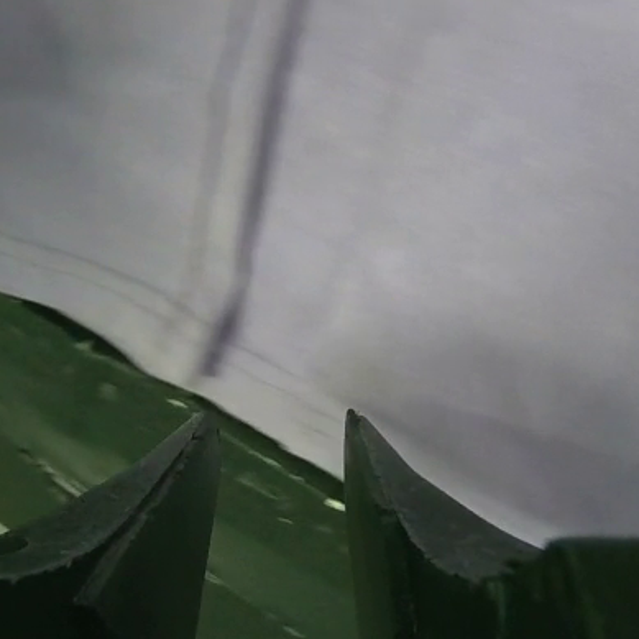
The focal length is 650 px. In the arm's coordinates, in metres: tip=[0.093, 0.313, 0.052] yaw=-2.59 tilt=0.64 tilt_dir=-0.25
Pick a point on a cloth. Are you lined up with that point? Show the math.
Cloth: at (531, 253)
Going straight down, the gripper lands at: (352, 360)
Offset right in the image ≈ 0.044 m
Offset up in the image ≈ 0.037 m
Image right, in the arm's axes = (cos(yaw), sin(yaw)) = (cos(-2.59), sin(-2.59)) = (-0.852, -0.524)
Image up, in the arm's axes = (-sin(yaw), cos(yaw)) = (0.524, -0.852)
Move = offset right * image right + offset up * image up = 0.044 * (-0.852, -0.524) + 0.037 * (0.524, -0.852) = (-0.018, -0.055) m
Target = tip + move = (0.093, 0.313) + (-0.018, -0.055) = (0.075, 0.258) m
Length of the move = sqrt((-0.018)^2 + (-0.055)^2) = 0.058 m
Lined up (within 0.02 m)? 0.058 >= 0.02, so no
